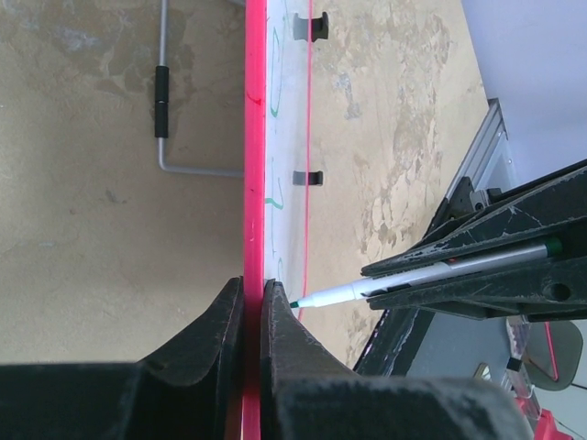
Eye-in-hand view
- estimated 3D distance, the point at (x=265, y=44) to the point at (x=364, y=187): 39.5 centimeters
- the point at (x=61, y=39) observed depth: 25.4 centimeters
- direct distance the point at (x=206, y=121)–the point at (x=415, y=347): 47.3 centimeters
